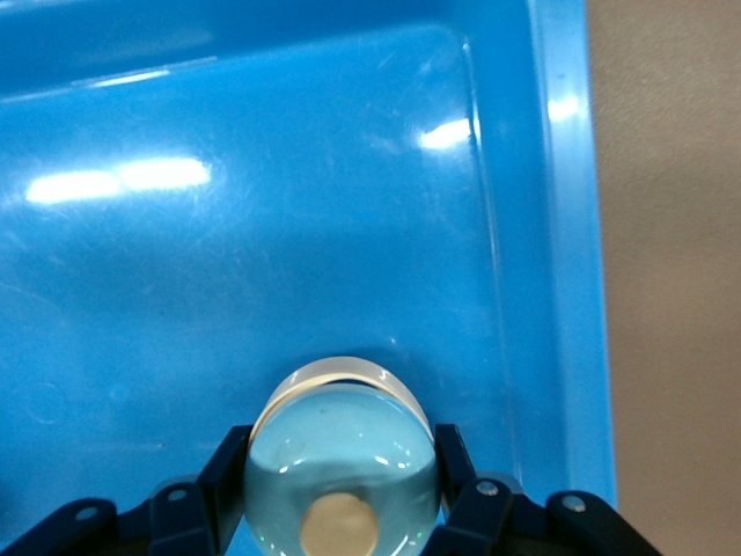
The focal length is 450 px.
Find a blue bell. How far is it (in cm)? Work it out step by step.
Location: (342, 465)
Opposite edges: (247, 456), (435, 456)
Span in the image = 435 − 247 = 188 px
Actual span ≈ 5.3 cm
Depth = focal length × actual span / span in the image = 450 × 5.3 / 188 = 12.7 cm
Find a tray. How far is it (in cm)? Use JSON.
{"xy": [573, 233], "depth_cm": 12.4}
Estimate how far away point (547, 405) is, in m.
0.141
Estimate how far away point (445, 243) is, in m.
0.152
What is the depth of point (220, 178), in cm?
15.2
